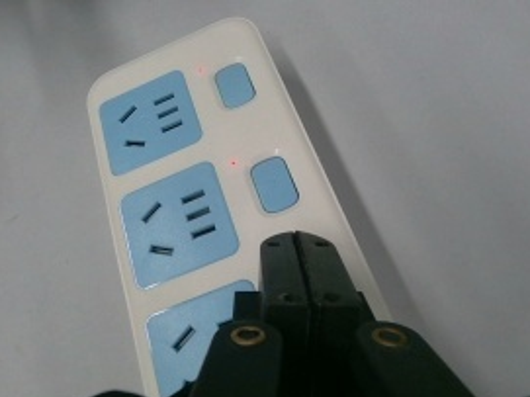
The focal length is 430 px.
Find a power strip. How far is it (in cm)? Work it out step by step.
Location: (214, 178)
Edge pixels: (114, 237), (320, 163)
Span in pixels = sqrt((320 - 114)**2 + (237 - 163)**2) = 219 px
Actual span ~ 6.9 cm
Depth = focal length * actual span / span in pixels = 430 * 6.9 / 219 = 13.5 cm
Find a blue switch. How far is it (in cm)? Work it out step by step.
Location: (274, 184)
Edge pixels: (256, 192), (291, 178)
Span in pixels = sqrt((291 - 256)**2 + (192 - 178)**2) = 38 px
Actual span ~ 1.1 cm
Depth = focal length * actual span / span in pixels = 430 * 1.1 / 38 = 12.4 cm
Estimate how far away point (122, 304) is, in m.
0.161
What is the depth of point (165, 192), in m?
0.137
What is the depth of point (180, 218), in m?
0.133
